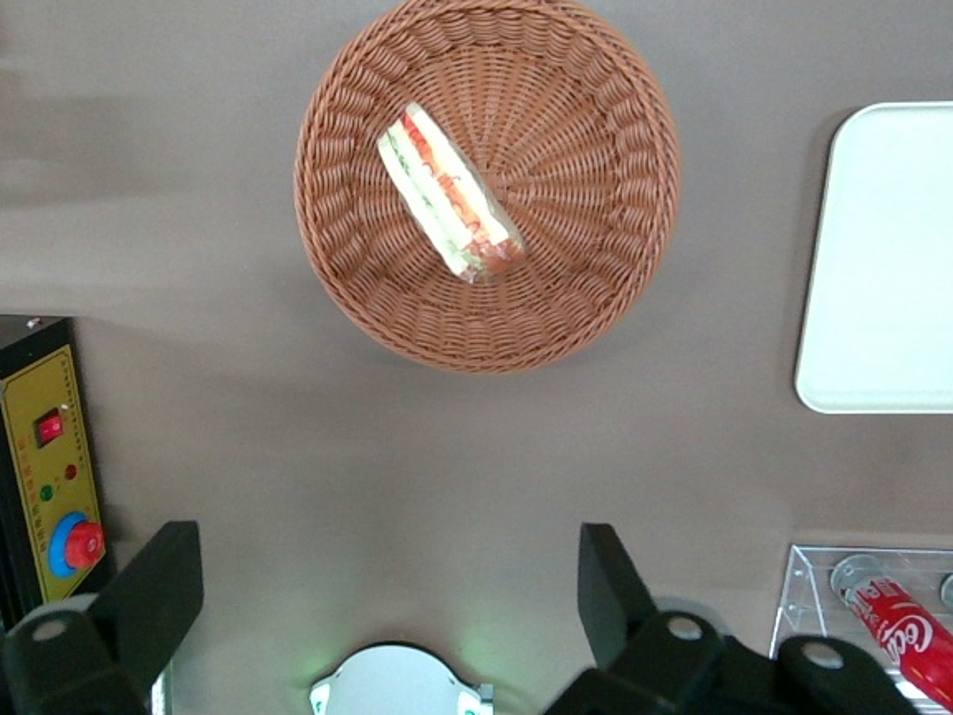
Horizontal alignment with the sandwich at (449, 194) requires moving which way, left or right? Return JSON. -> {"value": "right"}
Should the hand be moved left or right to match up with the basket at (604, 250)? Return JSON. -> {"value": "right"}
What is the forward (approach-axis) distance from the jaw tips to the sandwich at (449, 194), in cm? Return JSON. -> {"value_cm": 30.4}
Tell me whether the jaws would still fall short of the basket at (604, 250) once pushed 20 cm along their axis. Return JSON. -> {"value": true}
